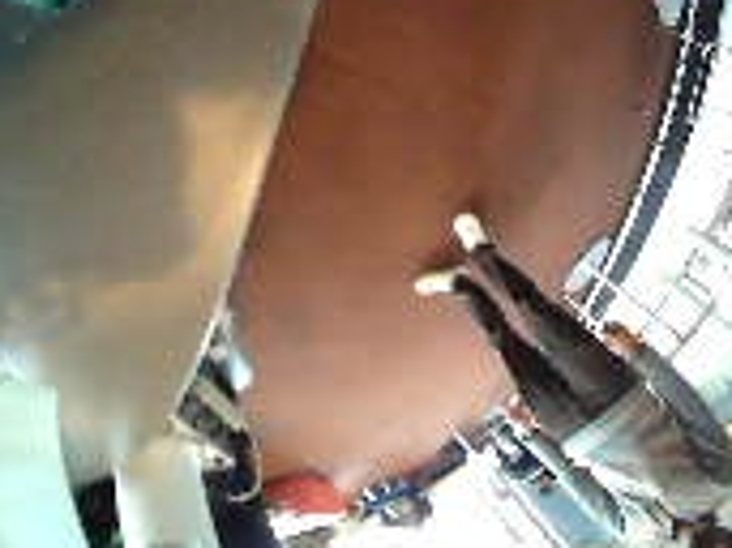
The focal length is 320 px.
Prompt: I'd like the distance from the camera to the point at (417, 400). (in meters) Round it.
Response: 2.6 m.

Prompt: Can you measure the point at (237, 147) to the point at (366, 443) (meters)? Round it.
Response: 3.1 m.

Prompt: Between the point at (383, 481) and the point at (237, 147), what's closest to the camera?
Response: The point at (237, 147).

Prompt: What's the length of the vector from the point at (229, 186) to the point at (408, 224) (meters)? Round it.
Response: 1.2 m.

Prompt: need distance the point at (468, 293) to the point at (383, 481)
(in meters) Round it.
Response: 4.0 m.

